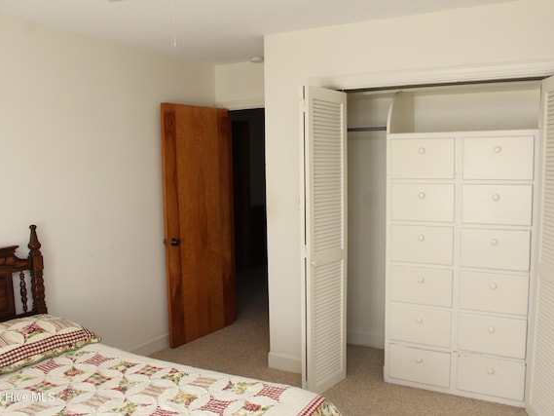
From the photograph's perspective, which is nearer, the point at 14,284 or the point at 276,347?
the point at 14,284

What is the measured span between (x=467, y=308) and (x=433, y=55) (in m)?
1.59

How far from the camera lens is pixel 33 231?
2976 mm

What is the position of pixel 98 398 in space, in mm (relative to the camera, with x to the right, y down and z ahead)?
(-758, 811, 2100)

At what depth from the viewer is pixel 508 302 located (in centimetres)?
300

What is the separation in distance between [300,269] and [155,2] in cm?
193

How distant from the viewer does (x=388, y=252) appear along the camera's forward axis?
3.32m

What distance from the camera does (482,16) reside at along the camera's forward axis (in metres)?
2.87

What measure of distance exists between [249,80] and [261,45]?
2.17ft

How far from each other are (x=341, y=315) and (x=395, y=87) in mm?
1584

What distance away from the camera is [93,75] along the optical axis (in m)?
3.41

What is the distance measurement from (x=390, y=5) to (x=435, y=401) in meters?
2.42

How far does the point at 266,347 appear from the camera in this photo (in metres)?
4.06

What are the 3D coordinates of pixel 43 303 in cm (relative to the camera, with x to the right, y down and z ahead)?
(-143, 58, 303)

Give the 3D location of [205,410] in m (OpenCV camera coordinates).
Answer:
(-0.28, 0.81, 1.97)

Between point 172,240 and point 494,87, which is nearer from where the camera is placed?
point 494,87

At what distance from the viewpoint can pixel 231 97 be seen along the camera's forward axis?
448 cm

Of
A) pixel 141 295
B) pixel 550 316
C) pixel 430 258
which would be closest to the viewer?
pixel 550 316

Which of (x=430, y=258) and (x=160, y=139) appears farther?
(x=160, y=139)

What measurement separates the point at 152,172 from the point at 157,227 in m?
0.44

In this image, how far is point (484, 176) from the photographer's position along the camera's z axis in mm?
3001

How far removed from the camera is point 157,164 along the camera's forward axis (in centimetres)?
397

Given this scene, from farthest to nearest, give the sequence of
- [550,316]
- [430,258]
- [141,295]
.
[141,295] → [430,258] → [550,316]
